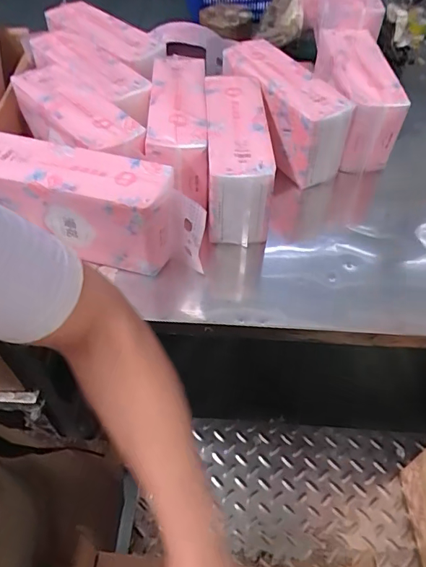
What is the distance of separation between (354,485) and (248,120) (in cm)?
63.5

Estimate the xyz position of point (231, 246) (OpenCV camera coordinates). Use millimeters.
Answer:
(27, -55, 676)

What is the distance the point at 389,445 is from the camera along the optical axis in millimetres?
833

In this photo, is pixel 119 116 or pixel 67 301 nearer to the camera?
pixel 67 301

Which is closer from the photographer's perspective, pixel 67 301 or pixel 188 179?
pixel 67 301

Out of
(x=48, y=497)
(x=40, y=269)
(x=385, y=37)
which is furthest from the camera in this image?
(x=385, y=37)

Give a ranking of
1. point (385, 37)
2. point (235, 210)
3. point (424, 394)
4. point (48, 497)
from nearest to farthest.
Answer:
point (48, 497) < point (235, 210) < point (385, 37) < point (424, 394)

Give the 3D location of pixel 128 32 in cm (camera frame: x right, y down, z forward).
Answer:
(-14.4, -42.4, 76.8)

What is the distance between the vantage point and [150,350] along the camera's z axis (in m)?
0.364

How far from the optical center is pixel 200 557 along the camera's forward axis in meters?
0.345

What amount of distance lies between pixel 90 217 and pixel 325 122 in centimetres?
38.9

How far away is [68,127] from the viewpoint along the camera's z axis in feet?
2.030

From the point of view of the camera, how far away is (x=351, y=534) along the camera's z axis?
0.744 metres

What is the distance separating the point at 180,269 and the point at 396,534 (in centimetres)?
56.0

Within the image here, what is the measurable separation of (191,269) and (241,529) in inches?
17.80

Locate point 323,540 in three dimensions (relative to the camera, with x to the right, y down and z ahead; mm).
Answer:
(179, 419, 738)

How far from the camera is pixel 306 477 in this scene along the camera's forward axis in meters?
0.798

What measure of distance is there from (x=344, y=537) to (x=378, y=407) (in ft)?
1.772

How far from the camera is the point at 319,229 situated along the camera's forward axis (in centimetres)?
84.3

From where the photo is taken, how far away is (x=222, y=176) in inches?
22.97

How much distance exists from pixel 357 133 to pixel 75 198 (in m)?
0.467

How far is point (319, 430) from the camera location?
0.844 metres

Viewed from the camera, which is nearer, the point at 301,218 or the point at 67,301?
the point at 67,301
